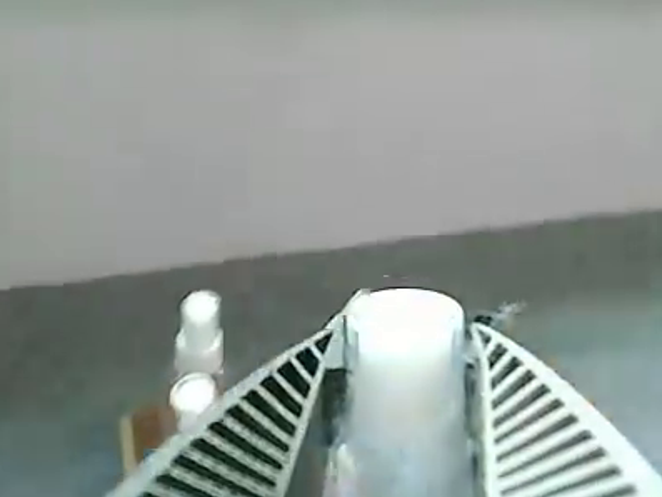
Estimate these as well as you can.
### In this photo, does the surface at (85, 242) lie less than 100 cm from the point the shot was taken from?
Yes

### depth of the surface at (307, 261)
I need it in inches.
24.6 in

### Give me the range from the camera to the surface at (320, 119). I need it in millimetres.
554 mm

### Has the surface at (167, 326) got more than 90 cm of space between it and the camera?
No

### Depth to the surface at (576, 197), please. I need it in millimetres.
690 mm

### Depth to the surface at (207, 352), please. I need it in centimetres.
37.0 cm

